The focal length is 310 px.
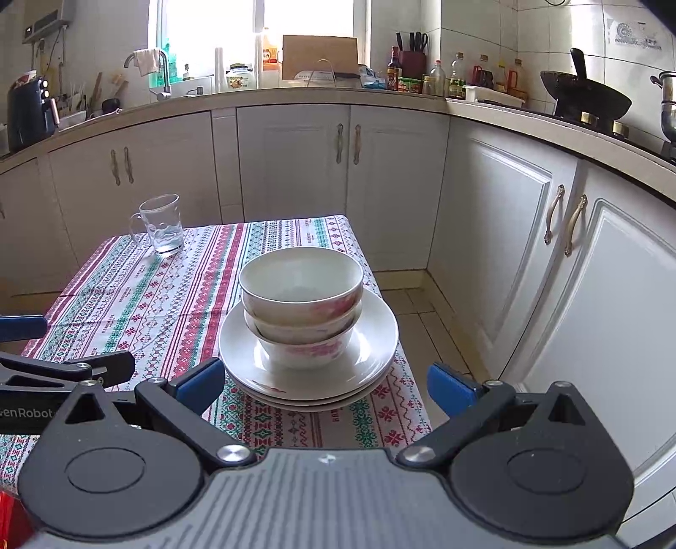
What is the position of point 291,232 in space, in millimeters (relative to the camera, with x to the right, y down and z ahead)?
(-71, -117, 602)

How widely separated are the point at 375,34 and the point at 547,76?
96.7cm

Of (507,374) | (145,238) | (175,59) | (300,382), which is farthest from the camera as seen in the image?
(175,59)

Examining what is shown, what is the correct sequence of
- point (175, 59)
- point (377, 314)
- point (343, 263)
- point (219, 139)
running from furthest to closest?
point (175, 59) → point (219, 139) → point (377, 314) → point (343, 263)

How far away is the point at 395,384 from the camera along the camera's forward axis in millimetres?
302

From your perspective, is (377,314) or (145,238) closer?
(377,314)

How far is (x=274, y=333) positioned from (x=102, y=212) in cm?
123.6

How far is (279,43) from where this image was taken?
1.211 metres

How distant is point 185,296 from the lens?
16.90 inches

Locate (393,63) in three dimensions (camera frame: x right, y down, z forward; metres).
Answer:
(0.316, -1.106, 1.209)

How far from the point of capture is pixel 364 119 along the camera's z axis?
101.3 cm

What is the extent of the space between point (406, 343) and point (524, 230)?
2.021ft

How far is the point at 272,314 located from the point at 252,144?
961 millimetres

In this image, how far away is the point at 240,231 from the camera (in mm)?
606

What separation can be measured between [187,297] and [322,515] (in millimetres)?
440

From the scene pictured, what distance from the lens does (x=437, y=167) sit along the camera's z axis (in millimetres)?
1148

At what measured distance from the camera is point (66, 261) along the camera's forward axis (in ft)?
3.665

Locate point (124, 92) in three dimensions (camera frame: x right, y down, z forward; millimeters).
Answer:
(-1057, -1034, 1131)

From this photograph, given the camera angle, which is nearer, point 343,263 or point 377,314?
point 343,263

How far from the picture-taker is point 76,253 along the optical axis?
1109 millimetres

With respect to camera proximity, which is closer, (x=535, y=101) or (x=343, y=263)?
(x=343, y=263)

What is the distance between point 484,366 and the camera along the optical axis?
949 millimetres

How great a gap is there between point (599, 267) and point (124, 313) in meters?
0.881
